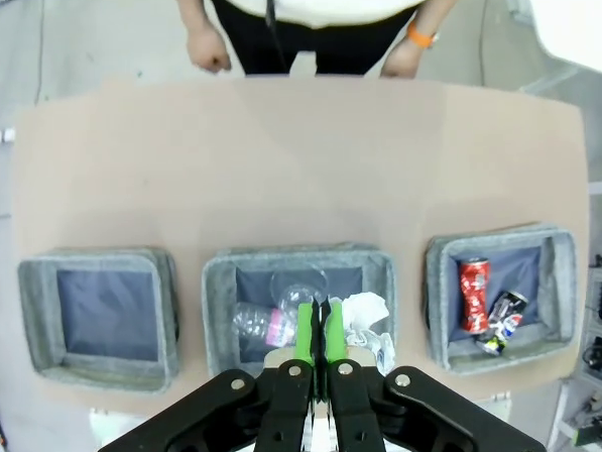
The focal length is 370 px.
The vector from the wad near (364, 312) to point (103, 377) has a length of 57.2 cm.
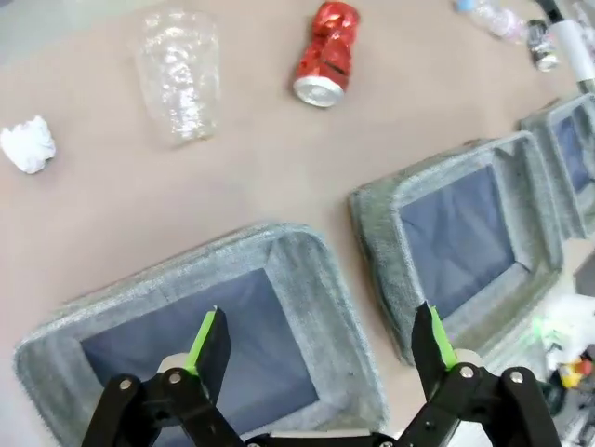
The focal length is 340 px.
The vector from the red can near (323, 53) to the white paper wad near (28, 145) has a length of 30.8 cm.
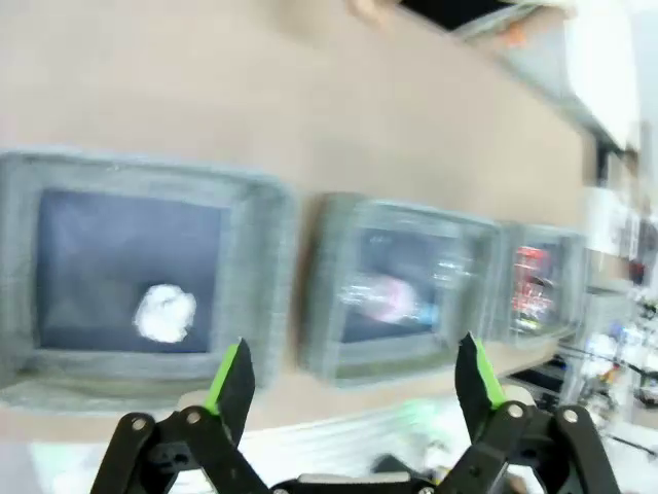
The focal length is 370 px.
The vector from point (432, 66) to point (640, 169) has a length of 325.5 cm.
